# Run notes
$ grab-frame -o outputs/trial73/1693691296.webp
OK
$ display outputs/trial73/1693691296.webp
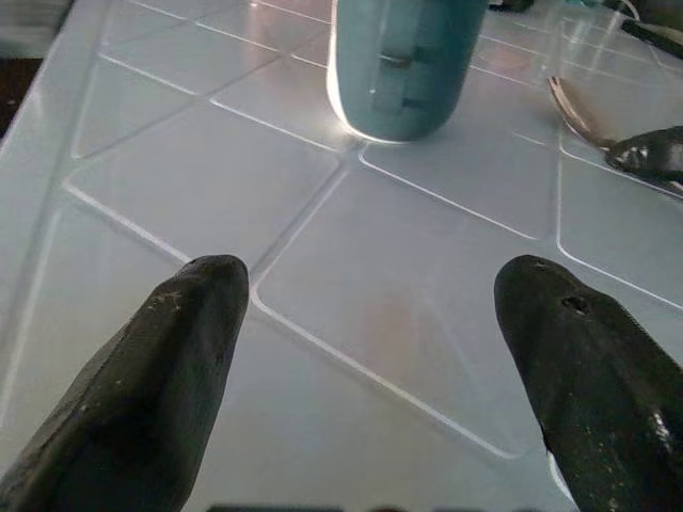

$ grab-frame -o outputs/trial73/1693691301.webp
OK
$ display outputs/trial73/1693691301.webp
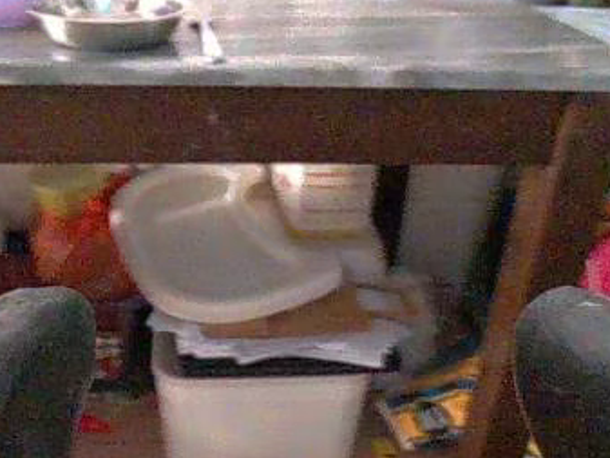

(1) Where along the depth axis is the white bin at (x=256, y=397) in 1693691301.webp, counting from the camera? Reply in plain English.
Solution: The depth is 104.9 centimeters.
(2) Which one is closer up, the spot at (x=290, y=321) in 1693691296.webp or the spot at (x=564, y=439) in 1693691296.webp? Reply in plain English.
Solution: I'd say the spot at (x=564, y=439) in 1693691296.webp.
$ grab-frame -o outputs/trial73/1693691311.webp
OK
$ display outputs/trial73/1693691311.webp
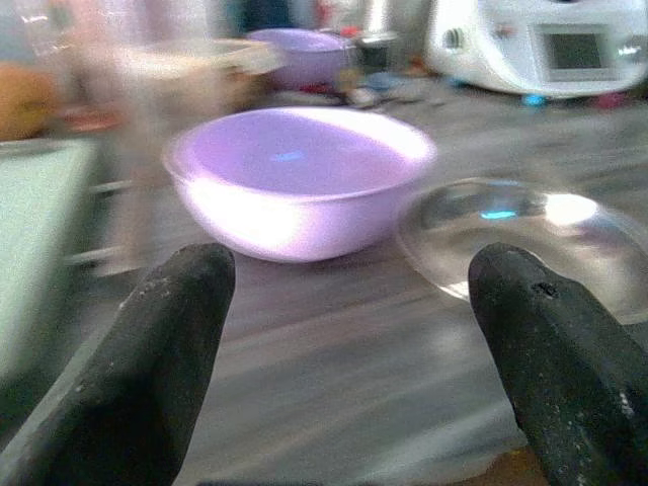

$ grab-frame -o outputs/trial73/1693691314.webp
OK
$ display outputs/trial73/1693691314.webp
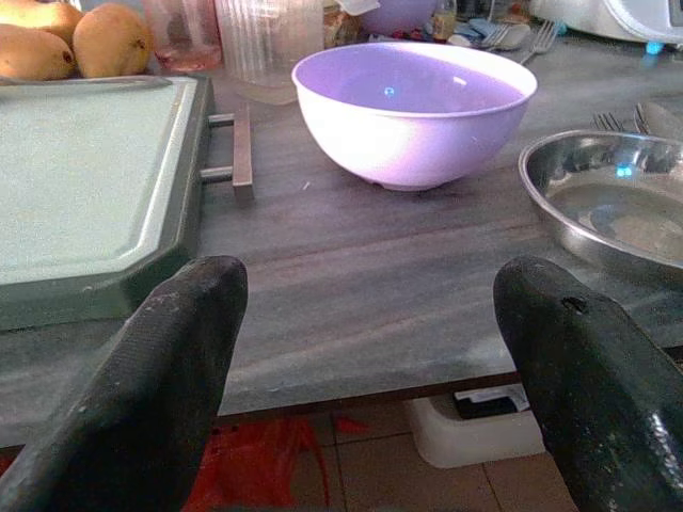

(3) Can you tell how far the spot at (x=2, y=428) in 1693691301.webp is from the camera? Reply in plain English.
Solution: About 6.6 centimeters.
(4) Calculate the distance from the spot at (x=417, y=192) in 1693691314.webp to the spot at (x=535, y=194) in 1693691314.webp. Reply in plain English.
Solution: 7.2 centimeters or so.
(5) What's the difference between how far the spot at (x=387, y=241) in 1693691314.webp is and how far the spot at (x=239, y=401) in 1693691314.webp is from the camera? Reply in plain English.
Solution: Estimated 6.6 centimeters.
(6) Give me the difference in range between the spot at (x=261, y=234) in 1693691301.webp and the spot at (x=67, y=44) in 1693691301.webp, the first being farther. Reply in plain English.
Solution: 60.0 centimeters, approximately.
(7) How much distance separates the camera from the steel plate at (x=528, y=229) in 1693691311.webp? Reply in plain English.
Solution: 26.8 centimeters.
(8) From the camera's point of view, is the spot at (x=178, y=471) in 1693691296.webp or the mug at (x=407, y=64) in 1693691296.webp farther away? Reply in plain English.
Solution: The mug at (x=407, y=64) in 1693691296.webp is more distant.
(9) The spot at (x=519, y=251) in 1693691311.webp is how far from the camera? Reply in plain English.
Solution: 9.2 centimeters or so.
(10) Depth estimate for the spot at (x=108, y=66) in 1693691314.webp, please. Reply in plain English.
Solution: 40.1 centimeters.
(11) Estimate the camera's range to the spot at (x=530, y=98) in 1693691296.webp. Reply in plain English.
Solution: Roughly 32.0 centimeters.
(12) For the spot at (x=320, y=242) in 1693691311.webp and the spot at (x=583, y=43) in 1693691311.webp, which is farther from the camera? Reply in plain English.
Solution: The spot at (x=583, y=43) in 1693691311.webp is more distant.
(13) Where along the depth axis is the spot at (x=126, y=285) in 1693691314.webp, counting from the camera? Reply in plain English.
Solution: I'd say 17.6 centimeters.
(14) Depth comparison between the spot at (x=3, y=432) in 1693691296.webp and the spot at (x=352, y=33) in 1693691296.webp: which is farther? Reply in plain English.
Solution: That would be the spot at (x=352, y=33) in 1693691296.webp.
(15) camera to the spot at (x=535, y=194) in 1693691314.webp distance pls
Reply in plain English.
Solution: 22.0 centimeters, roughly.
